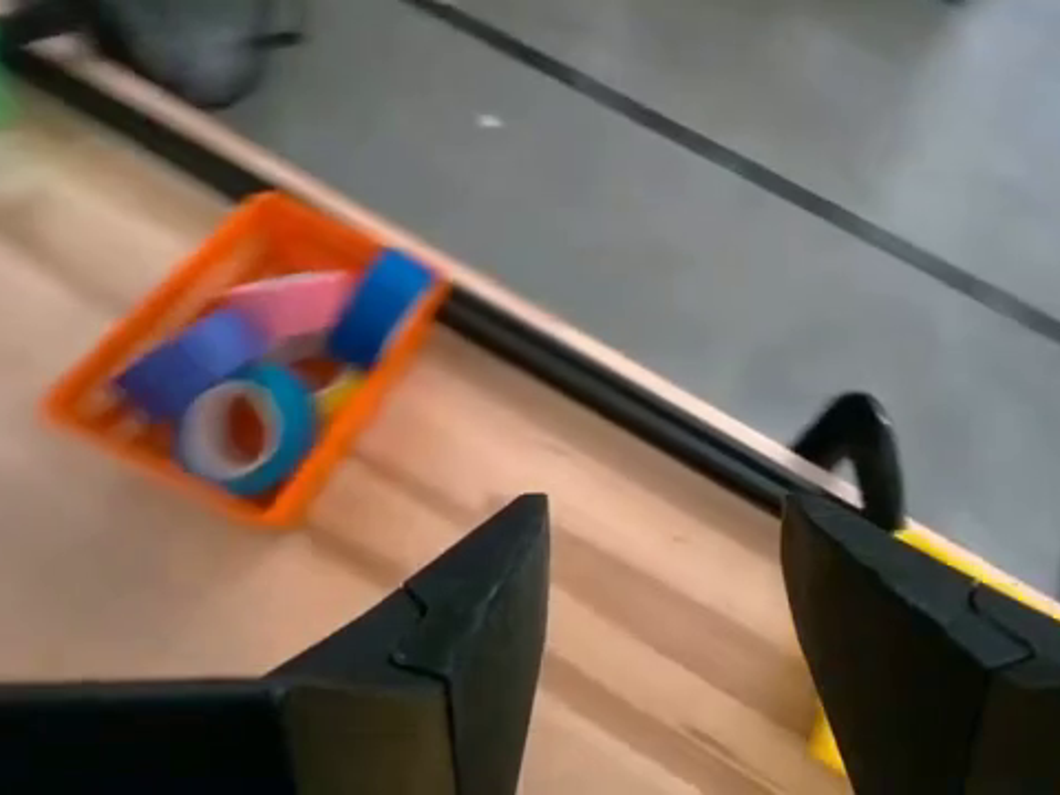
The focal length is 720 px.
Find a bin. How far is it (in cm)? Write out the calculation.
Pixel: (109, 409)
Edge pixels: (160, 287), (364, 427)
Size in the image = √((364 − 160)² + (427 − 287)²) = 247 px
True size ≈ 11.7 cm
Distance from the camera = focal length × true size / size in the image = 720 × 11.7 / 247 = 34.1 cm
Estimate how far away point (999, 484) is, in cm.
147.2
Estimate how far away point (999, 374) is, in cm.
163.0
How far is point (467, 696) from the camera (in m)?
0.064
